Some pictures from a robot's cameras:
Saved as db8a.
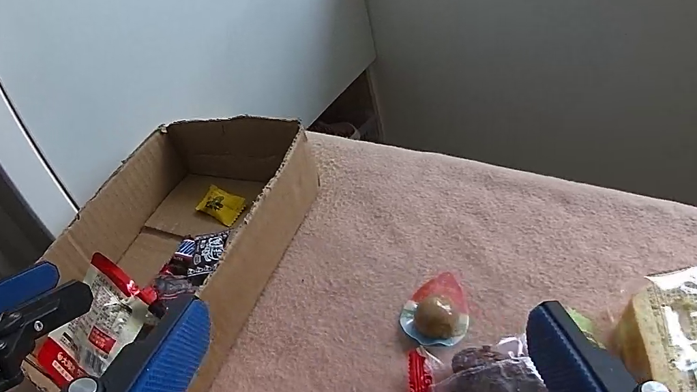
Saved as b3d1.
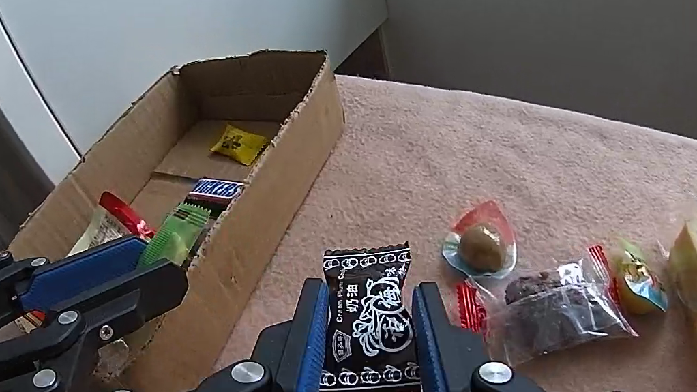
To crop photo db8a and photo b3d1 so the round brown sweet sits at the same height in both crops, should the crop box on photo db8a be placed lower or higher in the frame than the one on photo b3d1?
lower
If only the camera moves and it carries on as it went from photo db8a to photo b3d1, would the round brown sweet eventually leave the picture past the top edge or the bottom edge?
the top edge
